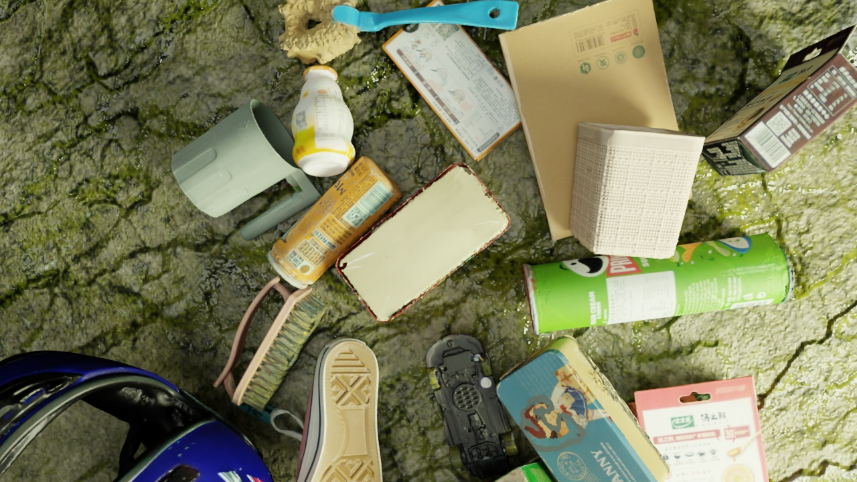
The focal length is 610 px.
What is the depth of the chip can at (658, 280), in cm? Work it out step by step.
Edge pixels: (528, 299), (790, 265)
True span across the view ≈ 25.6 cm
Span in pixels = sqrt((790 - 528)^2 + (299 - 265)^2) = 264 px
Depth = focal length * true span / span in pixels = 610 * 25.6 / 264 = 59.2 cm
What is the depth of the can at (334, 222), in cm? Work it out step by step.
Edge pixels: (385, 172), (280, 277)
True span across the view ≈ 15.4 cm
Span in pixels = sqrt((385 - 280)^2 + (277 - 172)^2) = 148 px
Depth = focal length * true span / span in pixels = 610 * 15.4 / 148 = 63.5 cm
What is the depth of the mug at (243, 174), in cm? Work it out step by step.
Edge pixels: (193, 204), (291, 135)
True span across the view ≈ 12.4 cm
Span in pixels = sqrt((291 - 193)^2 + (204 - 135)^2) = 120 px
Depth = focal length * true span / span in pixels = 610 * 12.4 / 120 = 63.0 cm
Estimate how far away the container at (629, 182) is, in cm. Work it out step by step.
Edge pixels: (642, 127), (629, 256)
True span across the view ≈ 11.9 cm
Span in pixels = sqrt((642 - 629)^2 + (256 - 127)^2) = 130 px
Depth = focal length * true span / span in pixels = 610 * 11.9 / 130 = 55.8 cm
